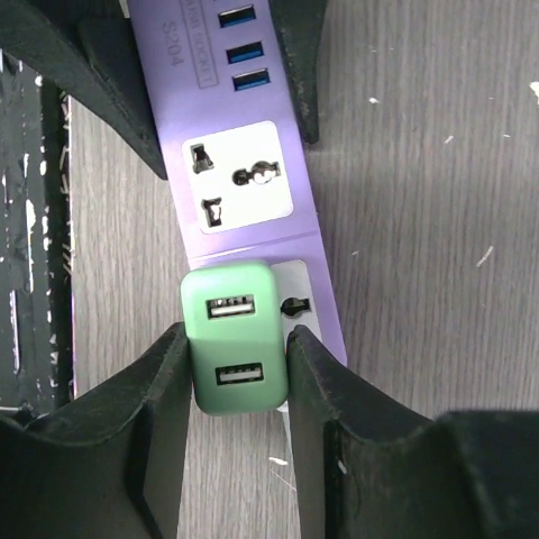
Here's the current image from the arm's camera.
Q1. What is the longest dimension of the green plug located at (x=228, y=292), in inches?
A1. about 1.6 inches

Q2. Could you tell me the width of the green plug located at (x=228, y=292), in inches?
A2. about 1.0 inches

Q3. Between the purple socket strip located at (x=216, y=96) and the green plug located at (x=228, y=292), which is at greater depth?
A3. the purple socket strip

